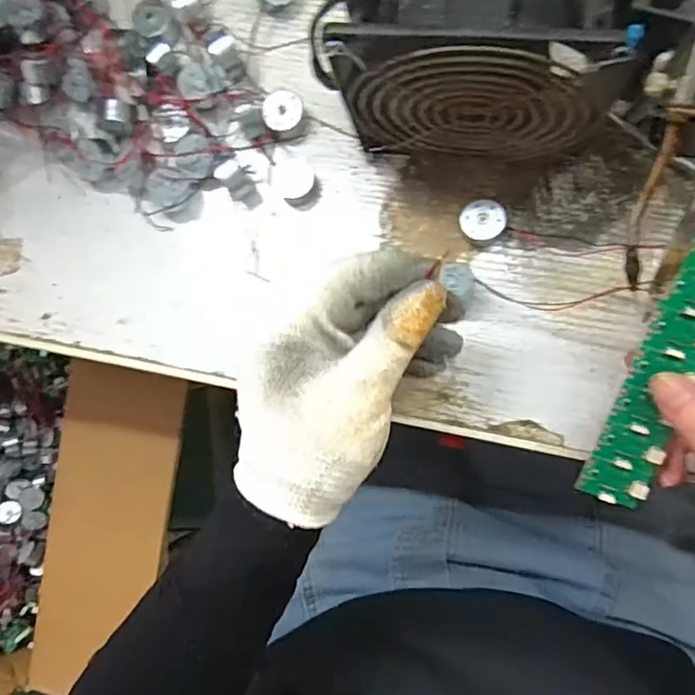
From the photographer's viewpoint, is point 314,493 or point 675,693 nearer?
point 314,493

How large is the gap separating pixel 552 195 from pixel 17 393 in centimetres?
53.6

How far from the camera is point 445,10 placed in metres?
0.221

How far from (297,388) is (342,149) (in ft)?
0.565

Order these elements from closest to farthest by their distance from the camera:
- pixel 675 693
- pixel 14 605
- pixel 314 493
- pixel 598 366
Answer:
pixel 314 493, pixel 598 366, pixel 675 693, pixel 14 605

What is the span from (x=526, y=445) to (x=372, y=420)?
0.118m

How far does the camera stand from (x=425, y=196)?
333 millimetres

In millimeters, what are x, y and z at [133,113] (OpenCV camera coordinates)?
(-126, -137, 347)

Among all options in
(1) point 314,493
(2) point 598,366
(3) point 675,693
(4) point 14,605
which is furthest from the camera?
(4) point 14,605

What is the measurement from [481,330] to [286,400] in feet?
0.459

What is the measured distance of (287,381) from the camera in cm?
23.7

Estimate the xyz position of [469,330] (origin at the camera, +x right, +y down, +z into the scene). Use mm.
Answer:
(71, -9, 325)

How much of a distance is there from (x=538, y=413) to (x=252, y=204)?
20.9cm

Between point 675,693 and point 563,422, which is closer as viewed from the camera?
point 563,422

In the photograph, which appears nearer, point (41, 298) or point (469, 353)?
point (469, 353)

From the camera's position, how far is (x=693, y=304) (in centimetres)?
25.6

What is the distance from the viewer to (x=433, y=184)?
33.2cm

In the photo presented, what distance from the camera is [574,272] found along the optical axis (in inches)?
12.49

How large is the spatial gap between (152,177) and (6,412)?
38.0cm

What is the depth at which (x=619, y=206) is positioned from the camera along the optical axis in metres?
0.315

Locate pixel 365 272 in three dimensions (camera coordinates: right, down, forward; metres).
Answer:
(0.008, -0.032, 0.246)

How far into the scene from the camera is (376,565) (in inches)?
17.08

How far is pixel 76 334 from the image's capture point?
364 mm
